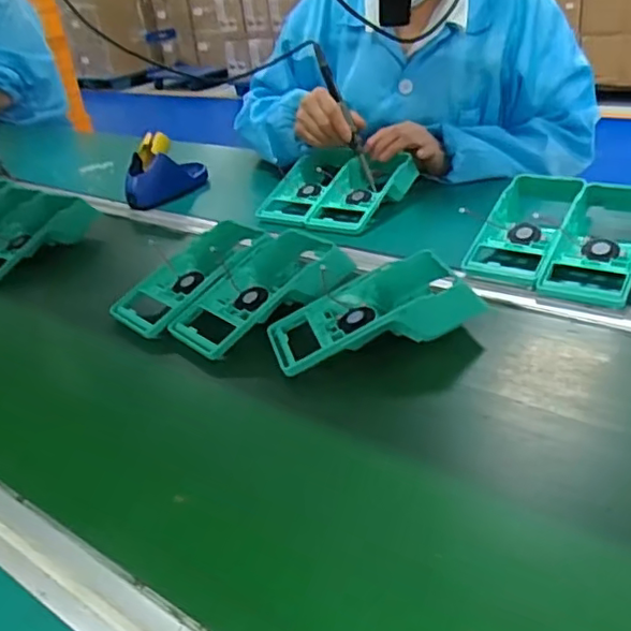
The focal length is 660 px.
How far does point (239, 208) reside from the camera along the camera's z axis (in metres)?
1.10

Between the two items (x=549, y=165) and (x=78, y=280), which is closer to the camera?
(x=549, y=165)

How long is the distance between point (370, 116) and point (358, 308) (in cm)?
48.4

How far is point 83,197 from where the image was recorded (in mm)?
887

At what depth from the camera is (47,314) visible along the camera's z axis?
108.3cm

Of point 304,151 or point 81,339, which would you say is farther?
point 81,339

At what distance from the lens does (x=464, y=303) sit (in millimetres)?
575

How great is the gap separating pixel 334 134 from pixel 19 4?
1243 millimetres

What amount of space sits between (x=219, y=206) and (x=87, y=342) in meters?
0.34

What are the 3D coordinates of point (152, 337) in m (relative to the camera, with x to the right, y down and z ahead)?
(-0.155, 0.021, 0.628)

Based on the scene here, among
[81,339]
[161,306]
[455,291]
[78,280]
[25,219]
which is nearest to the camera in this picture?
[455,291]

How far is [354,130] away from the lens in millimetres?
861

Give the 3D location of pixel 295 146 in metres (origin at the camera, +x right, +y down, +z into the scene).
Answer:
(-0.028, -0.241, 0.941)

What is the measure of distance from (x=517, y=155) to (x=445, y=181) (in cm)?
10.7

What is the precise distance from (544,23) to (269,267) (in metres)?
0.56

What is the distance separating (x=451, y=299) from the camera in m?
0.57

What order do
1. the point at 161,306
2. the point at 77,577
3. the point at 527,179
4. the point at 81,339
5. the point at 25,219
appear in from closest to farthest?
the point at 77,577 < the point at 161,306 < the point at 527,179 < the point at 25,219 < the point at 81,339

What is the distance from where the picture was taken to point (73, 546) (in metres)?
0.40

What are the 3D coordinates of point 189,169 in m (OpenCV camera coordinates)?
(-0.192, -0.224, 1.006)

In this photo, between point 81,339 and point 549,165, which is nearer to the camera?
point 549,165

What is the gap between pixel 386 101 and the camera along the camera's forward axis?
0.97 meters

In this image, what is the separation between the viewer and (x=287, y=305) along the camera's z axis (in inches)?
25.36

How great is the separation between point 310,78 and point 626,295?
0.62 metres
